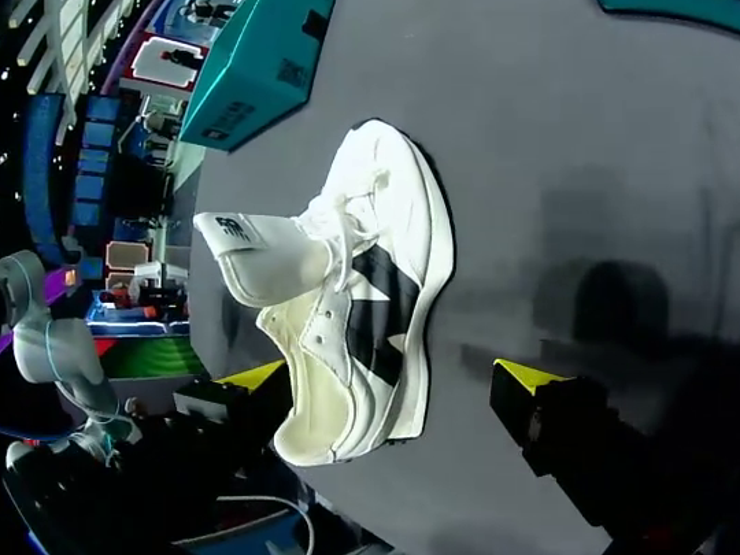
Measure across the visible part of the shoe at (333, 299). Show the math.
True span ≈ 15.4 cm
Edge pixels: (259, 326), (453, 257)
Apparent span = √((453 - 259)² + (326 - 257)²) = 206 px
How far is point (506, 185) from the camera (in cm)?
20.2
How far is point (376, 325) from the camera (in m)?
0.191
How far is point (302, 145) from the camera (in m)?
0.382
